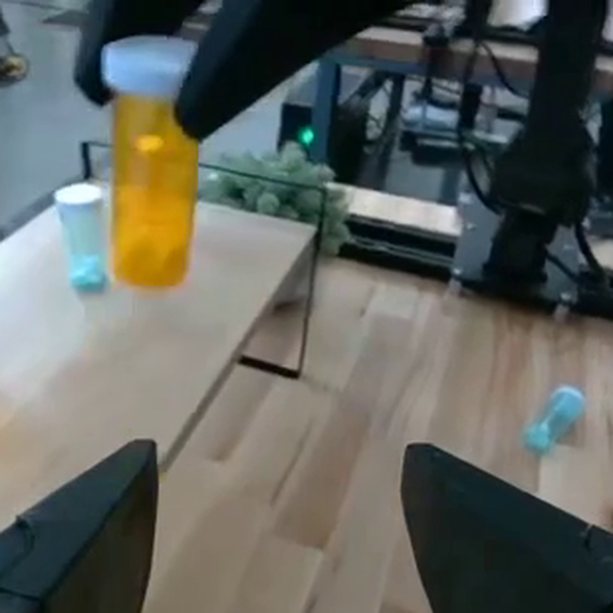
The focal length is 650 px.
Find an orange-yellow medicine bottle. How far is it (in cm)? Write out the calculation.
Pixel: (143, 60)
Edge pixels: (113, 163), (197, 159)
Apparent size = √((197 − 113)² + (163 − 159)²) = 84 px
Physical size ≈ 1.9 cm
Depth = focal length × physical size / apparent size = 650 × 1.9 / 84 = 14.7 cm
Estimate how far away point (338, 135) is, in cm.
195.5
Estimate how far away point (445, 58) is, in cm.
145.4
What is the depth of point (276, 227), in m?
0.475
